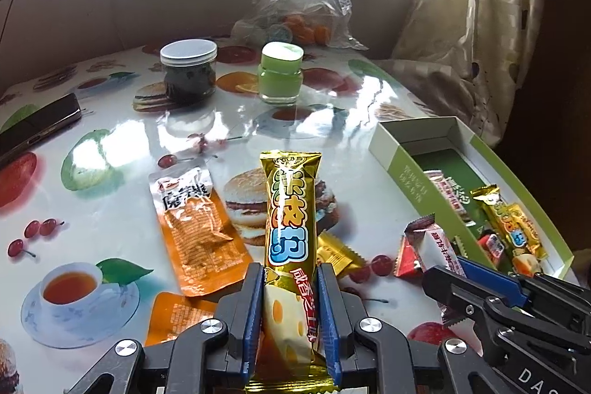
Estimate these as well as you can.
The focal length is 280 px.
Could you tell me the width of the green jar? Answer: 52 mm or so.
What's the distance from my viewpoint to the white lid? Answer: The white lid sits about 282 mm away.
